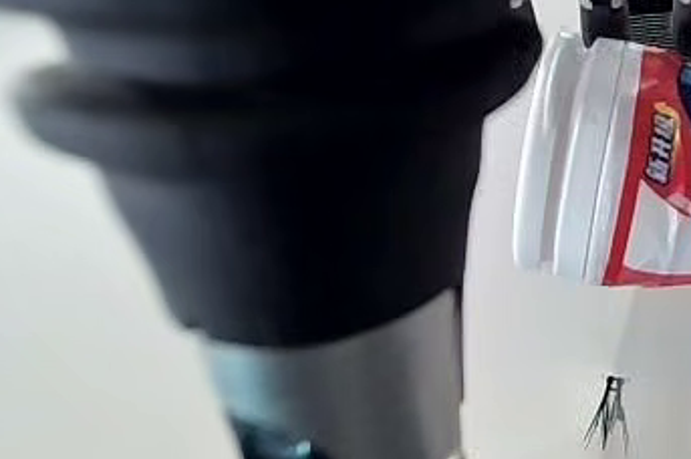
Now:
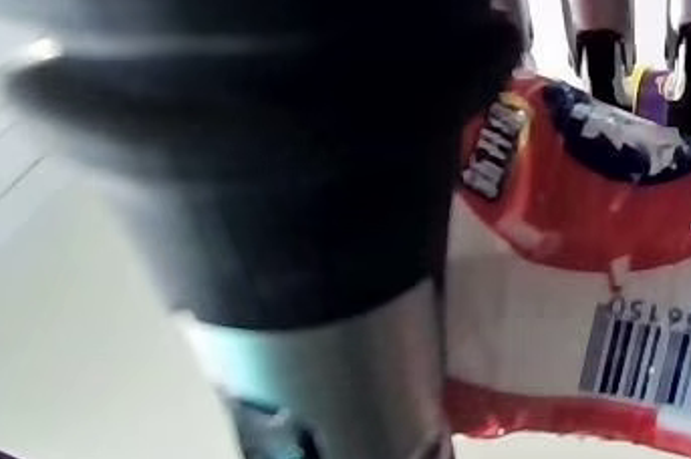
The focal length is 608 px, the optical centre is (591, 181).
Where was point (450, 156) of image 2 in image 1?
on the gripper
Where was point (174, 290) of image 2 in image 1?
on the gripper
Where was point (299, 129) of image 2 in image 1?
on the gripper
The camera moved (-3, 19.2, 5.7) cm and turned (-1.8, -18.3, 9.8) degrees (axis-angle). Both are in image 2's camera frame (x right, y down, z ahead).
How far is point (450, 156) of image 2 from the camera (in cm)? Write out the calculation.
Same point in image 1: it moves with the camera, so can't triangulate
Estimated depth ≈ 6.4 cm
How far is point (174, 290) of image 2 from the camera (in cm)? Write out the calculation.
Same point in image 1: it moves with the camera, so can't triangulate
Estimated depth ≈ 6.3 cm
